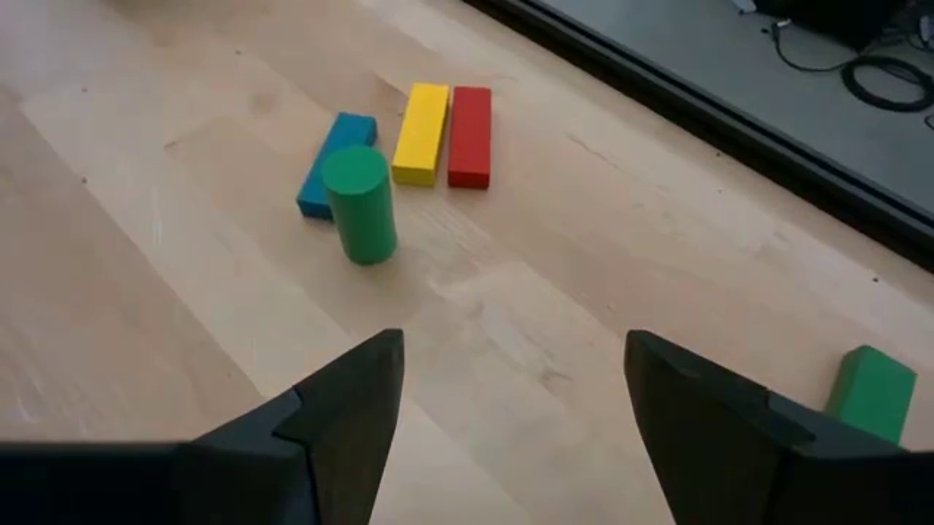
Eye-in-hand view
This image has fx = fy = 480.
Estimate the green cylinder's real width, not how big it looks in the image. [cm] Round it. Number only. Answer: 3
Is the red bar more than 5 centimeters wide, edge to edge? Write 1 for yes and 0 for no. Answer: 0
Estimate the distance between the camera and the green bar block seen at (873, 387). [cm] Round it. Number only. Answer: 22
